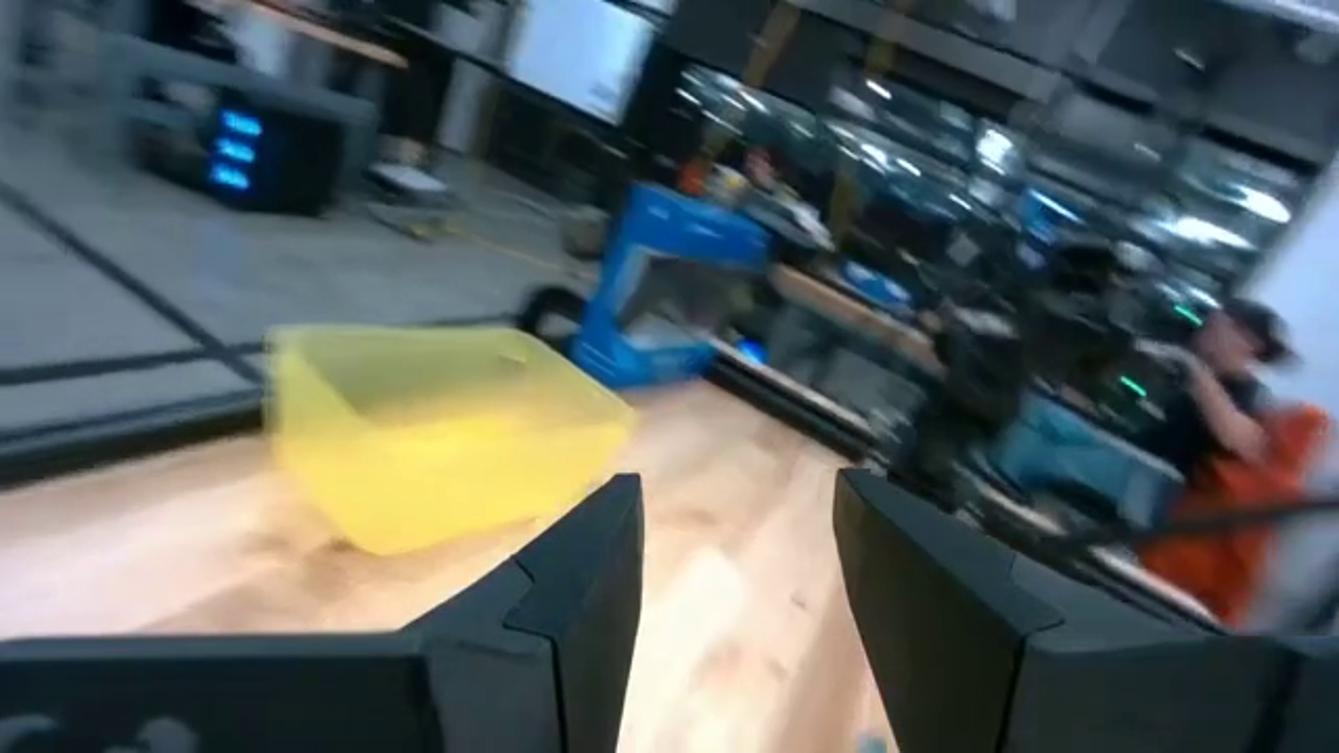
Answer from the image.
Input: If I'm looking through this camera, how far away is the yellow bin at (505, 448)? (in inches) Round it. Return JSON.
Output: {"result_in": 14}
